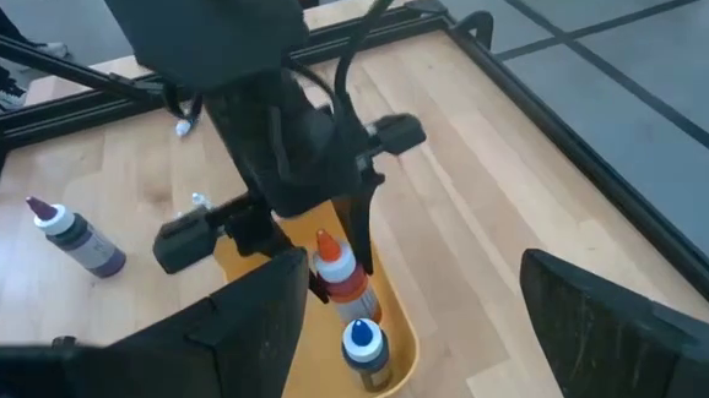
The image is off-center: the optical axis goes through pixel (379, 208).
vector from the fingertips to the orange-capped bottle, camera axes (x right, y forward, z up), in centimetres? (-3.8, 16.2, -2.3)
